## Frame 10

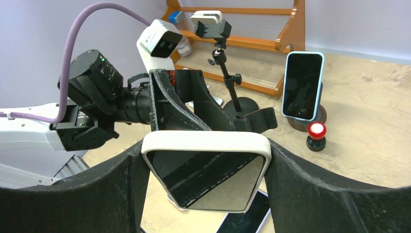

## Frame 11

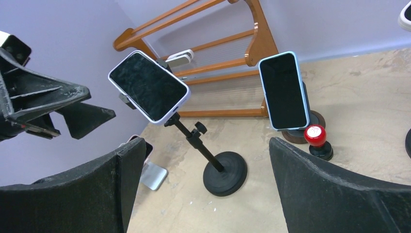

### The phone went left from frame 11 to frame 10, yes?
No

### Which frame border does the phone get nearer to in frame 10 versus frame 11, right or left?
Right

